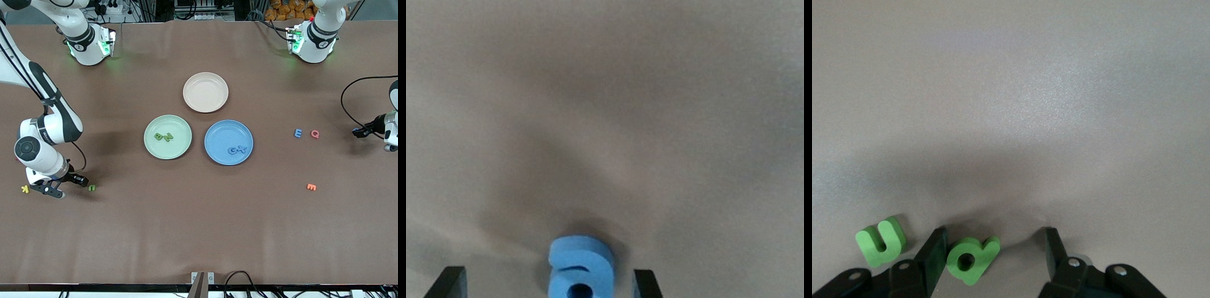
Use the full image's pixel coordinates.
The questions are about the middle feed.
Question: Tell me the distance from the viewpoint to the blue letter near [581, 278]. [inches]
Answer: about 6.2 inches

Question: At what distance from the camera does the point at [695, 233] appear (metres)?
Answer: about 0.160 metres

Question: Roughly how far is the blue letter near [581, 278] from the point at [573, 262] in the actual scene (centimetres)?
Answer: about 0.7 centimetres

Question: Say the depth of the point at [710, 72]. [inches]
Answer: about 5.3 inches

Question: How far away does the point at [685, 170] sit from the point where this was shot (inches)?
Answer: about 5.8 inches

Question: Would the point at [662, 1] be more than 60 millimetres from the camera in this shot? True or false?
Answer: true

